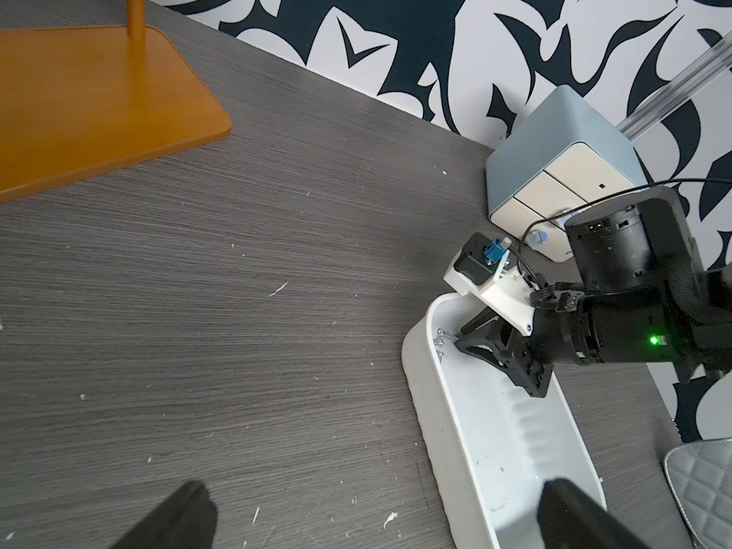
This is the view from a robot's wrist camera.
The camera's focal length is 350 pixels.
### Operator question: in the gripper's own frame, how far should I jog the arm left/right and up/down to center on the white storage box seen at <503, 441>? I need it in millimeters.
right 151 / down 219

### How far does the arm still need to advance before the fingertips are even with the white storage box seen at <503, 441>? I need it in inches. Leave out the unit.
8.8

